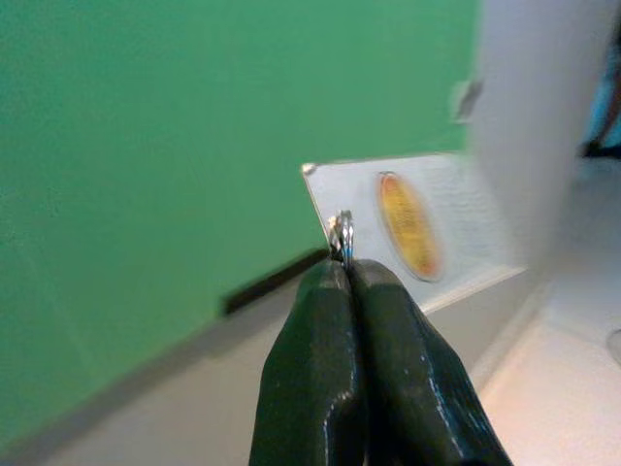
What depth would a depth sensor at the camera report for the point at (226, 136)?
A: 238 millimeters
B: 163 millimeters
A
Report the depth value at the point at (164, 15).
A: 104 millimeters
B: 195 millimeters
B
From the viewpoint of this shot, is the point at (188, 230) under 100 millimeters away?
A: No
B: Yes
A
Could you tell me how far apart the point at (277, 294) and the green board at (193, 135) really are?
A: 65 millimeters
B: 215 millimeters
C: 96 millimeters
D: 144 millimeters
D
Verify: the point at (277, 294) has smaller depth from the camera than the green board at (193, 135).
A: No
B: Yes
A
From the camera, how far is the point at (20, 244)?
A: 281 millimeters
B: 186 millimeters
B
